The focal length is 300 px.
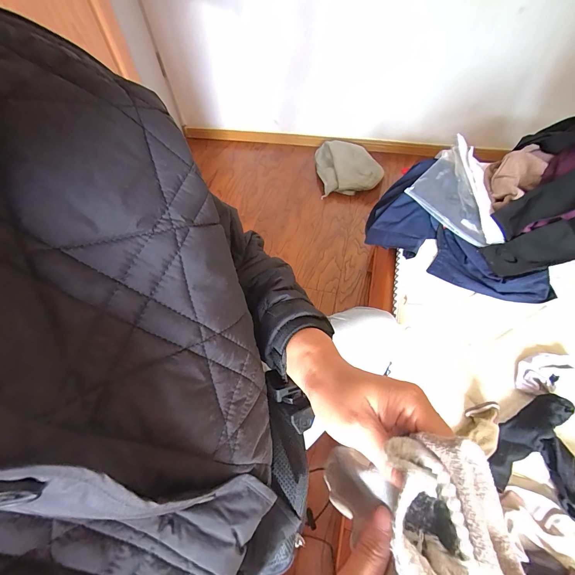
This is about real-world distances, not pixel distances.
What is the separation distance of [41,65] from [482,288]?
2.618ft

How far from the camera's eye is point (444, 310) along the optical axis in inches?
26.67

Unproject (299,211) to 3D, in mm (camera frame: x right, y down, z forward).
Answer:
(68, -434, 1725)

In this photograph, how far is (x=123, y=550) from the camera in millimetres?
169

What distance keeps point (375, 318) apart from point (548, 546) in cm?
41.2

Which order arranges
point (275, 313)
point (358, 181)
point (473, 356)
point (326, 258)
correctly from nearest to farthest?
1. point (275, 313)
2. point (473, 356)
3. point (326, 258)
4. point (358, 181)

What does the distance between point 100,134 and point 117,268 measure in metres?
0.068

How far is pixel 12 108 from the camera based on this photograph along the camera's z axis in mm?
136

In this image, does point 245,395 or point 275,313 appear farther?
point 275,313

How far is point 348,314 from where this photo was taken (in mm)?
641

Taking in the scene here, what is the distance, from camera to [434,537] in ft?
0.481

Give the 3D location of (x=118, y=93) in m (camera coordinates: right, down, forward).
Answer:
(-0.093, -0.107, 0.166)

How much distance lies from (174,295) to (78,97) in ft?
0.362

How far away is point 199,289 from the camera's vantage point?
0.602 ft

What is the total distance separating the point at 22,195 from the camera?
0.134 meters

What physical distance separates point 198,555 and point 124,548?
4.7 centimetres

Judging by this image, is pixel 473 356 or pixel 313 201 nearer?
pixel 473 356

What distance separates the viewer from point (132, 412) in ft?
0.490

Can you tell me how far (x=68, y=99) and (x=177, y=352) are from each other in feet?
0.460

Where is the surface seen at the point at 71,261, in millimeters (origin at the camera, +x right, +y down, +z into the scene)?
(-105, -13, 146)

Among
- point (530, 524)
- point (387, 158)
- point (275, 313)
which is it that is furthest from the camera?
point (387, 158)

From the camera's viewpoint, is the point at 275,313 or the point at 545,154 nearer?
the point at 275,313

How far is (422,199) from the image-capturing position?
0.784 metres
